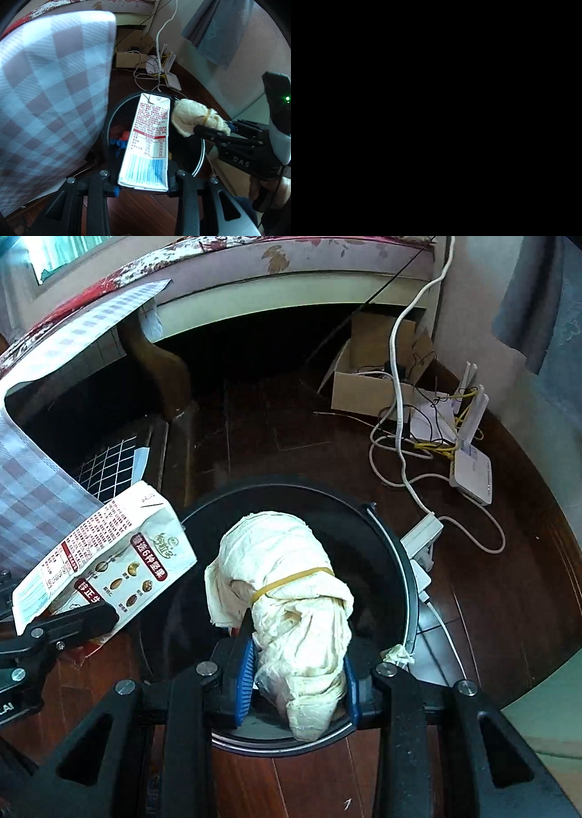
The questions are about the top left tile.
Seen from the camera, the spot at (127, 195) lies at a depth of 355 millimeters.
The drink carton at (147, 140) lies at roughly 96 millimeters from the camera.
Between the spot at (81, 150) and the black trash bin at (199, 159), the one lying at greater depth is the black trash bin at (199, 159).
Going straight from the spot at (221, 54) to the spot at (77, 143) covers 574 millimeters.
The depth of the spot at (208, 62) is 532 millimeters.
Measured from the camera, the farther of the spot at (146, 196) and the spot at (196, 90) is the spot at (196, 90).
